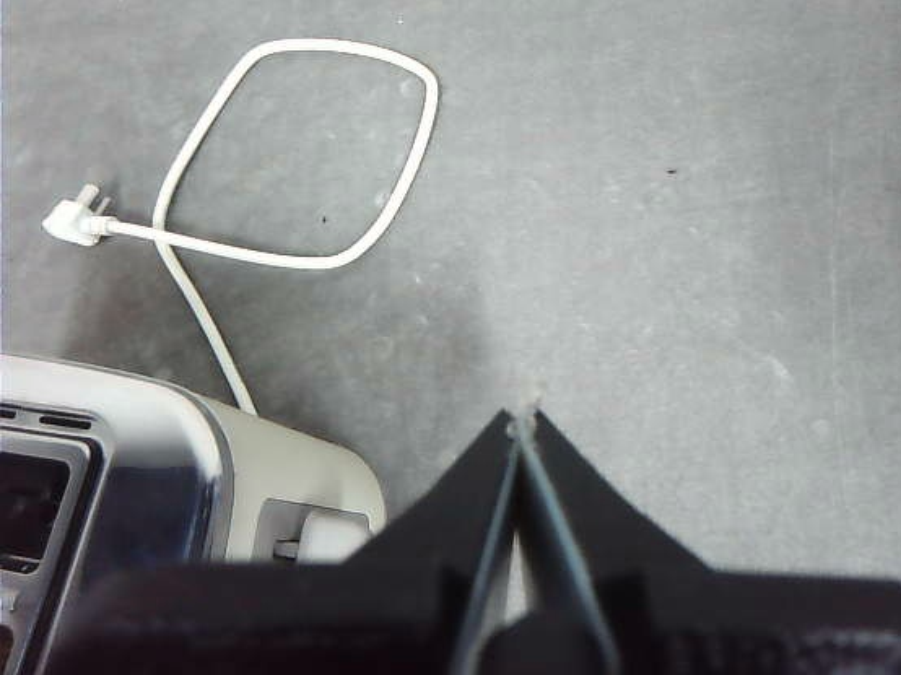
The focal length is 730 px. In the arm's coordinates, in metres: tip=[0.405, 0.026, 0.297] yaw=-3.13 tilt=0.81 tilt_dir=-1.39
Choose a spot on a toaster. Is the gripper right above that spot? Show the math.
Toaster: pixel (148, 456)
Spot straight below the gripper: (619, 548)
Error right in the picture: about -0.146 m
Error up in the picture: about 0.016 m
Picture right, in the arm's axes = (cos(yaw), sin(yaw)) = (cos(-3.13), sin(-3.13)) = (-1.000, -0.012)
Picture up, in the arm's axes = (-sin(yaw), cos(yaw)) = (0.012, -1.000)
Move = error right * picture right + error up * picture up = -0.146 * (-1.000, -0.012) + 0.016 * (0.012, -1.000) = (0.146, -0.014) m
New position = tip + move = (0.405, 0.026) + (0.146, -0.014) = (0.551, 0.012) m
Length of the move = sqrt(0.146^2 + (-0.014)^2) = 0.147 m
Lined up (within 0.02 m)? 0.147 >= 0.02, so no
